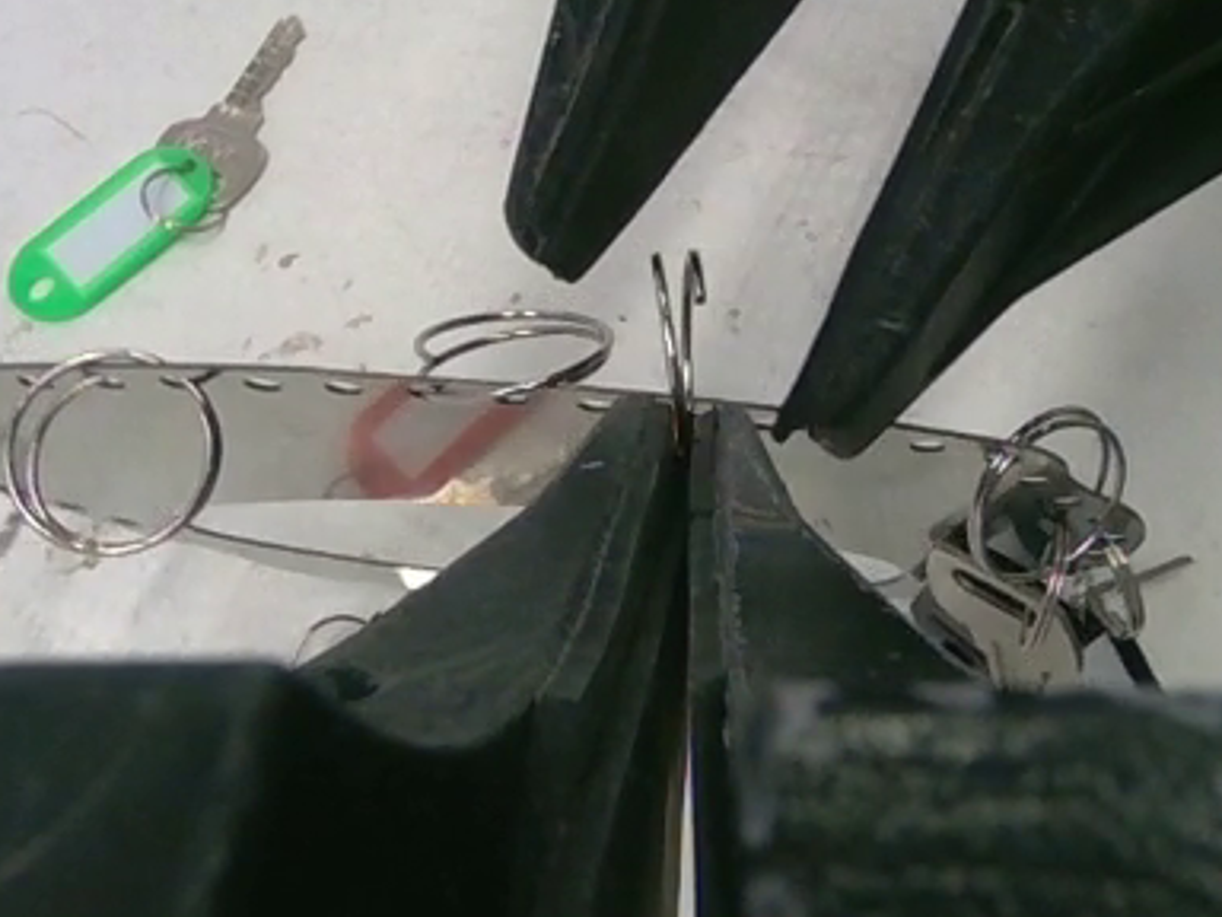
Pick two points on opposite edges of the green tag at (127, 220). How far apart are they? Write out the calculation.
True size ≈ 4.8 cm
Edges: (20, 306), (202, 161)
Size in pixels = sqrt((202 - 20)^2 + (306 - 161)^2) = 233 px
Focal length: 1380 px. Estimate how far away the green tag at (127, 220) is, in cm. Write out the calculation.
Depth = focal length * true size / size in pixels = 1380 * 4.8 / 233 = 28.4 cm
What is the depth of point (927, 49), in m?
0.319
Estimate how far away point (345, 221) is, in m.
0.298
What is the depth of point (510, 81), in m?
0.316
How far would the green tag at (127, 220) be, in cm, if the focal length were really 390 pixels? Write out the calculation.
Depth = focal length * true size / size in pixels = 390 * 4.8 / 233 = 8.0 cm
